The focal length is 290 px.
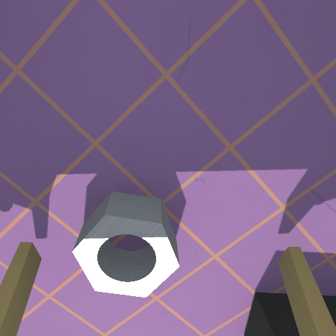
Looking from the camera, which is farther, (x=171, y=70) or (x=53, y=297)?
(x=53, y=297)

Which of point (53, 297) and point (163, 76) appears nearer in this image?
point (163, 76)

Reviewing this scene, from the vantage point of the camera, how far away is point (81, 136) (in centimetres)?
11.8

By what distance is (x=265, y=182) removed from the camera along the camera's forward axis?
0.130 m

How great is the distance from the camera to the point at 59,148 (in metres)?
0.119

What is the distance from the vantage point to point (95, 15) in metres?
0.101

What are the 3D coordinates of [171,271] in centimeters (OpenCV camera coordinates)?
(0.1, 4.4, 12.1)

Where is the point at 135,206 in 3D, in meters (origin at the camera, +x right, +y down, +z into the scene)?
(-0.014, 0.016, 0.119)

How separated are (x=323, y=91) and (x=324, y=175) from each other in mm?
37

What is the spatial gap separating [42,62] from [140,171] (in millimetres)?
57

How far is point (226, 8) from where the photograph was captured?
10.3 centimetres

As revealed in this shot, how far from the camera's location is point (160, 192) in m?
0.129

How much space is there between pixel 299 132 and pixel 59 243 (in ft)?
0.392

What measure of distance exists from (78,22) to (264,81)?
2.87 inches

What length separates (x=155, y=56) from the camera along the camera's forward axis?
10.8 cm

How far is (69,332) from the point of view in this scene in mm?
160
